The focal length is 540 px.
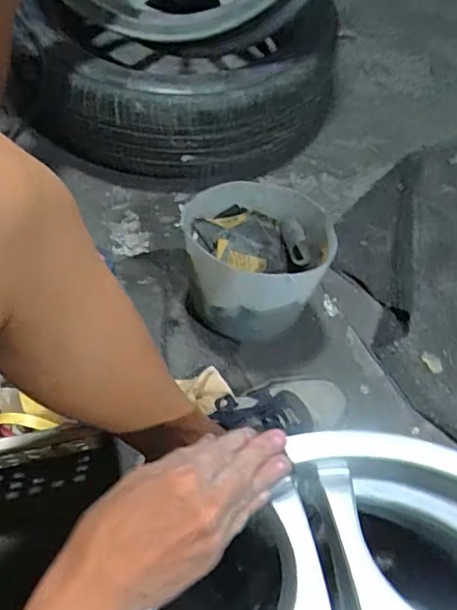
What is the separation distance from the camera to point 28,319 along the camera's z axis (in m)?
0.300

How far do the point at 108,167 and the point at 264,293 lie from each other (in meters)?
0.366

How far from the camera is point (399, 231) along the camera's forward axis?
824 mm

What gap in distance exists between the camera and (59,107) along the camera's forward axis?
759 mm

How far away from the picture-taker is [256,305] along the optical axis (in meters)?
0.639

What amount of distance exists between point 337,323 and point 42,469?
0.417 metres

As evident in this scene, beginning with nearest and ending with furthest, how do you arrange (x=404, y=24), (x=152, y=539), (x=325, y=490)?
(x=152, y=539)
(x=325, y=490)
(x=404, y=24)

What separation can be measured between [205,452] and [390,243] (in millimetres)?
543

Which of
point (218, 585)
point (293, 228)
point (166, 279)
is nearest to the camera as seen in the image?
point (218, 585)

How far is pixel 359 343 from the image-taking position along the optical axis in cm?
72.6

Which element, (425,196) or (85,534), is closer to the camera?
(85,534)

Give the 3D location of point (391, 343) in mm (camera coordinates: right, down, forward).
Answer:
(220, 52, 728)

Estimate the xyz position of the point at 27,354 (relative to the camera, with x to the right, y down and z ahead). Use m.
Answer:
(-0.122, 0.030, 0.326)

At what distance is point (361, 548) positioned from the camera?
0.414m

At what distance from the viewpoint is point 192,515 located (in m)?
0.322

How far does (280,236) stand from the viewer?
0.669 meters

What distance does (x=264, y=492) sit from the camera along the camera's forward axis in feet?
1.310

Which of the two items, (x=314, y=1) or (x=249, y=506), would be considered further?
(x=314, y=1)

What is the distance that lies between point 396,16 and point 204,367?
914 millimetres

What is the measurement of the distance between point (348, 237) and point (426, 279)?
0.129m

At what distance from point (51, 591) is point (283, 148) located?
2.357 ft

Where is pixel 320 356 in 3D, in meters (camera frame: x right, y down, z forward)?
(0.124, 0.070, 0.721)
